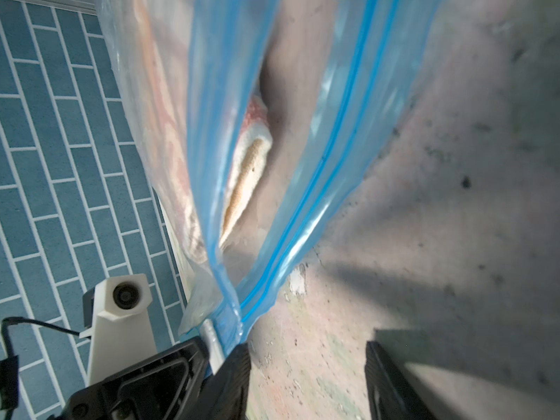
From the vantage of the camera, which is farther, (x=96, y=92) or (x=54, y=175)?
(x=96, y=92)

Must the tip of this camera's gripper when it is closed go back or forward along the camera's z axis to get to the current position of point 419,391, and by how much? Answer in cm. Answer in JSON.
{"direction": "back", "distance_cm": 1.8}

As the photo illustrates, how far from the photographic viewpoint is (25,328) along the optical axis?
478mm

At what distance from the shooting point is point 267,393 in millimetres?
216

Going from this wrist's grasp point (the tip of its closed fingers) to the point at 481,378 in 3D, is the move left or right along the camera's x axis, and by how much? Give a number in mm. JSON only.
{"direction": "right", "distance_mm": 45}

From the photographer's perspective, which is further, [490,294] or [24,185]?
[24,185]

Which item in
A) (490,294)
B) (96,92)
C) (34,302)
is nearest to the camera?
(490,294)

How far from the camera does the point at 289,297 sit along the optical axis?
0.140 m

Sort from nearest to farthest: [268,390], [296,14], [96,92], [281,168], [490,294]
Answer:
[490,294] → [296,14] → [281,168] → [268,390] → [96,92]

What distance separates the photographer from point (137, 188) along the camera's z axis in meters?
0.586

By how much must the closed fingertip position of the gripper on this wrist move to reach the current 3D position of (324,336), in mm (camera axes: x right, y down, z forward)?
(14, 7, 24)

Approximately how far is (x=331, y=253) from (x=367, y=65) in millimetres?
65

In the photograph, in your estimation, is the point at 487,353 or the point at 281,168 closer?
the point at 487,353

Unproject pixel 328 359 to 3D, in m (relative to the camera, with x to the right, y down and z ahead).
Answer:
(0.025, 0.073, 0.119)

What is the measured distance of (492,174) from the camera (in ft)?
0.160

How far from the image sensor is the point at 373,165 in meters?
0.072

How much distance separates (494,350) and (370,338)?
0.142ft

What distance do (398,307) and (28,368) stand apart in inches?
27.40

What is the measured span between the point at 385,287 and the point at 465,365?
28 mm

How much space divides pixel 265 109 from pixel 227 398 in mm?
98

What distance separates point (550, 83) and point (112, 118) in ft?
2.281

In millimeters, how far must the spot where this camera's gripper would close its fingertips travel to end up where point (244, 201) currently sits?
78

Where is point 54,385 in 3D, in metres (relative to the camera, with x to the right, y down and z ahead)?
(-0.441, 0.323, 0.496)

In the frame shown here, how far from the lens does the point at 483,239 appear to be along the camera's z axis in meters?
0.052

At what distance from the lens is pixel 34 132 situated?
0.505 m

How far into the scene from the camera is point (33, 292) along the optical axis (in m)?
0.489

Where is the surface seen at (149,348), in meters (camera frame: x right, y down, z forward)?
(-0.099, 0.100, 0.188)
